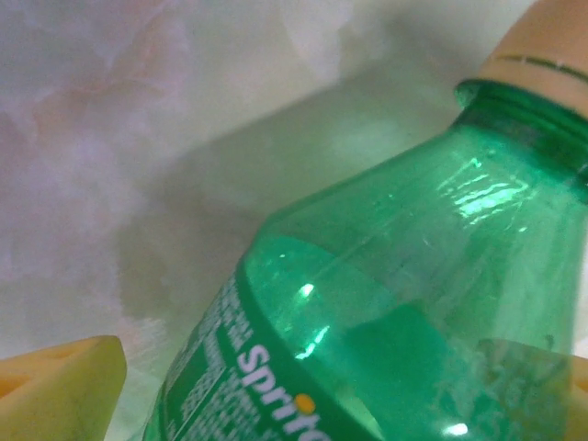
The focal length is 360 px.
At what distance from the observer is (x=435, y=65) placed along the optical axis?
8.5cm

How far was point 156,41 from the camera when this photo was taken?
85 millimetres

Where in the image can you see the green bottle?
(386, 303)

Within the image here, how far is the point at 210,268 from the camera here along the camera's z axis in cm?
10.2

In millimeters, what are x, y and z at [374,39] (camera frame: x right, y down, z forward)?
(19, -43, 84)

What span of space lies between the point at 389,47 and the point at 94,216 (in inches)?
3.45

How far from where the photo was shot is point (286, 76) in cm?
8.7

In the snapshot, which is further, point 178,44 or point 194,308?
point 194,308

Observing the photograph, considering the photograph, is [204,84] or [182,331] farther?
[182,331]

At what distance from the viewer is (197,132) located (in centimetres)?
9.1

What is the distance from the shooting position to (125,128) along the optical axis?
9.1cm

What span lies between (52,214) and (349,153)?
8.2cm

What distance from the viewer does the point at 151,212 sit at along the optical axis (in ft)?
0.319

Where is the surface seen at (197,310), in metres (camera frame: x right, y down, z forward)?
(-0.029, 0.027, 0.106)

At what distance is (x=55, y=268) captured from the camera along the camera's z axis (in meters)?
0.103
